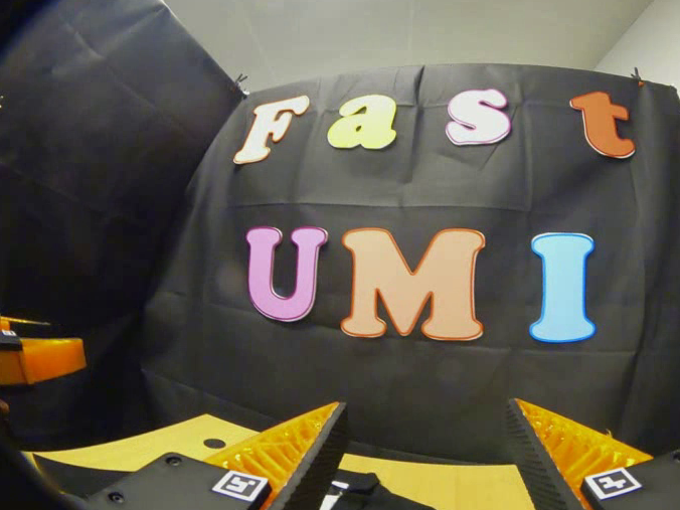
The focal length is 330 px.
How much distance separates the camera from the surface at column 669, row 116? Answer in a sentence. The surface at column 669, row 116 lies at roughly 0.598 m from the camera.
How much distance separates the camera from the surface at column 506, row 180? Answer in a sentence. The surface at column 506, row 180 lies at roughly 0.784 m from the camera.
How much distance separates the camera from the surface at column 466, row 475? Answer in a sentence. The surface at column 466, row 475 lies at roughly 0.526 m from the camera.
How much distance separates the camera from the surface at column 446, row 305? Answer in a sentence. The surface at column 446, row 305 lies at roughly 0.763 m from the camera.
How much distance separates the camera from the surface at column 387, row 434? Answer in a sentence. The surface at column 387, row 434 lies at roughly 0.737 m from the camera.
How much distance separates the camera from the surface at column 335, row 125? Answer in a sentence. The surface at column 335, row 125 lies at roughly 1.096 m from the camera.
